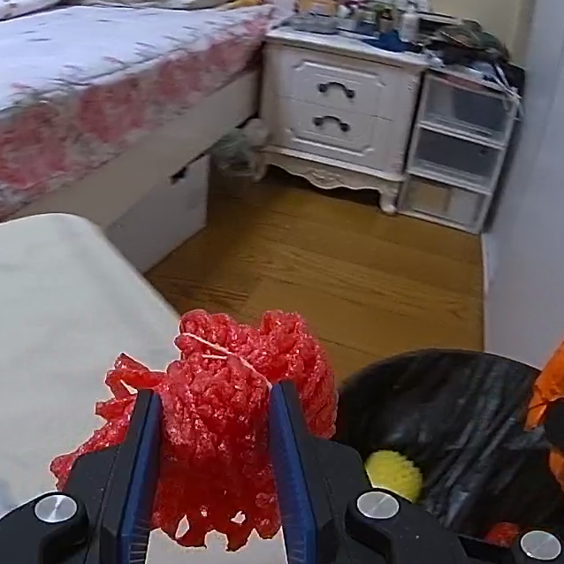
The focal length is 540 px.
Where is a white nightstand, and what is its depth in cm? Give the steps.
Pixel: (337, 97)
Endpoints: (261, 101), (410, 133)
Size in pixels = √((410 - 261)² + (133 - 101)²) = 152 px
Physical size ≈ 51.1 cm
Distance from the camera = focal length · physical size / size in pixels = 540 · 51.1 / 152 = 181.5 cm
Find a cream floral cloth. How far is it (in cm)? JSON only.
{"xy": [12, 320], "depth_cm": 29.8}
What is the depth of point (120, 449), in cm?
9.4
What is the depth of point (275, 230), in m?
1.67
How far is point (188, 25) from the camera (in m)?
1.41
